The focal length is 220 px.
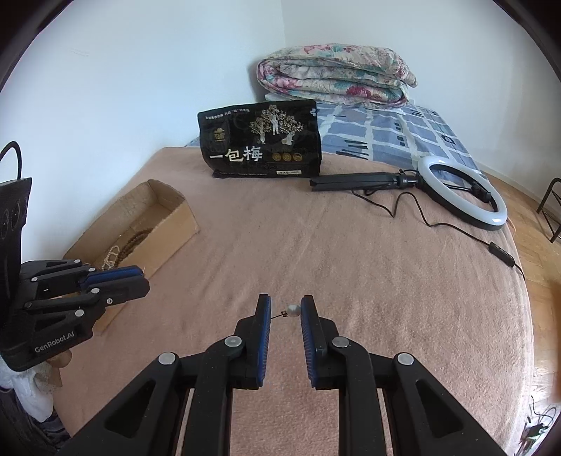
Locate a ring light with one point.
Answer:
[463,189]

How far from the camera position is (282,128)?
0.341 meters

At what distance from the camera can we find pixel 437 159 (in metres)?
0.411

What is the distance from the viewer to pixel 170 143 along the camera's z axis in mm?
610

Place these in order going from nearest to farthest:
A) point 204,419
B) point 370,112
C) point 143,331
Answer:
point 204,419
point 143,331
point 370,112

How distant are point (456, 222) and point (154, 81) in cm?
86.8

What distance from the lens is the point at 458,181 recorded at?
38.7 centimetres

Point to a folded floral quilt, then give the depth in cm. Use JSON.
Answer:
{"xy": [337, 74], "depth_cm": 72.5}

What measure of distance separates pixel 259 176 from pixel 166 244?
0.228 m

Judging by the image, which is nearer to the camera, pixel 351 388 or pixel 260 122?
pixel 351 388

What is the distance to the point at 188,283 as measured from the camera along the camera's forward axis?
268 millimetres

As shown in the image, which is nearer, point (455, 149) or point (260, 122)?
point (260, 122)

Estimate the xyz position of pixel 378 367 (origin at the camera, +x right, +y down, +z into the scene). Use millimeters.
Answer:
(37, 48, 67)

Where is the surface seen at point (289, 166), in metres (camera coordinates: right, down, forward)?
(0.013, -0.143, 0.383)

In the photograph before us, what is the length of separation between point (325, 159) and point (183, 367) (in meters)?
0.450

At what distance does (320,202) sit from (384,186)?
12.8 cm

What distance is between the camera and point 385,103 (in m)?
0.748

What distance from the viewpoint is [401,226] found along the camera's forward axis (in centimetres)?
30.0

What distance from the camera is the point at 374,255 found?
0.272 m

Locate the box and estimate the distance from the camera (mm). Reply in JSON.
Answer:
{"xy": [175, 225], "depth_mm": 282}
